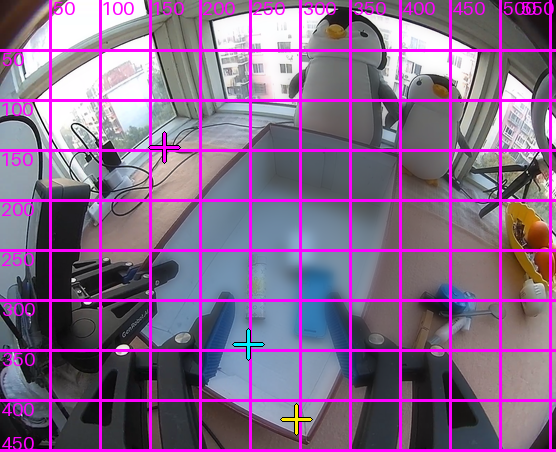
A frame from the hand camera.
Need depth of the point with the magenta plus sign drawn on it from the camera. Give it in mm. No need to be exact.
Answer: 469 mm
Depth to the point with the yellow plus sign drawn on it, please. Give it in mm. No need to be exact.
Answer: 129 mm
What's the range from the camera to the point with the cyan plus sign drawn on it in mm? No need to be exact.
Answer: 219 mm
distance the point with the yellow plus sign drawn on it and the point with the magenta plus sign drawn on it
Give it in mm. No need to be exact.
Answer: 607 mm
